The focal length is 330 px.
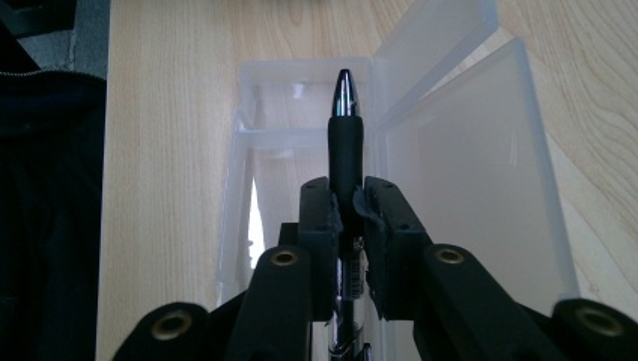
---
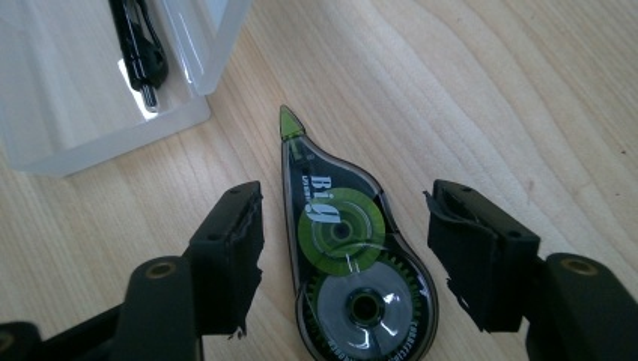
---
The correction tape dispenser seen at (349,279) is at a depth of 111 millimeters.
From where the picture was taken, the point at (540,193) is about 129 millimeters away.
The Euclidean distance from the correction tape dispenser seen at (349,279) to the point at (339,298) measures 7 millimeters.
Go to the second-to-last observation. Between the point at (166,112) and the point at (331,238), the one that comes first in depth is the point at (331,238).
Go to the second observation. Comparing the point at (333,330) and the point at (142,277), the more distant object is the point at (333,330).
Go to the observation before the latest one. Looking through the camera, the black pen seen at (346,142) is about 92 millimeters away.
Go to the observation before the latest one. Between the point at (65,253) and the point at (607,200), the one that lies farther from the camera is the point at (65,253).
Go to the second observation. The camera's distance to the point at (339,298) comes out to 110 millimeters.
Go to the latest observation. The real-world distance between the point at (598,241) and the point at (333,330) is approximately 108 millimeters.
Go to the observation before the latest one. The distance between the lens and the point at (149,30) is 214 millimeters.
